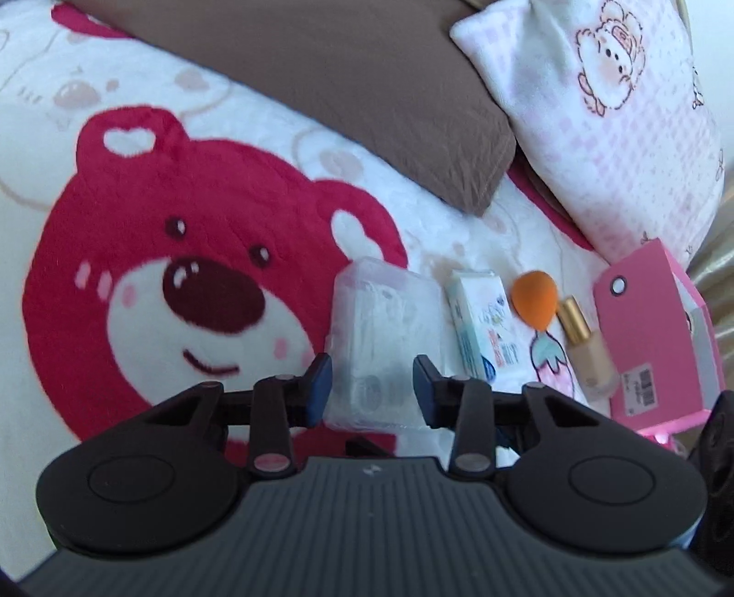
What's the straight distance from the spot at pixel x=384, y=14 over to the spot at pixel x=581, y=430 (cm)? About 28cm.
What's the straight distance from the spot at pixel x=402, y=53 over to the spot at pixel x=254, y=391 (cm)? About 25cm.
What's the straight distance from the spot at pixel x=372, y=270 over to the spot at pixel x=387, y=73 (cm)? About 16cm.
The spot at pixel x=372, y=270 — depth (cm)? About 16cm.
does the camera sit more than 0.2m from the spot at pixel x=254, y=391 No.
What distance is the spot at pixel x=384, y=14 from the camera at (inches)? About 8in.
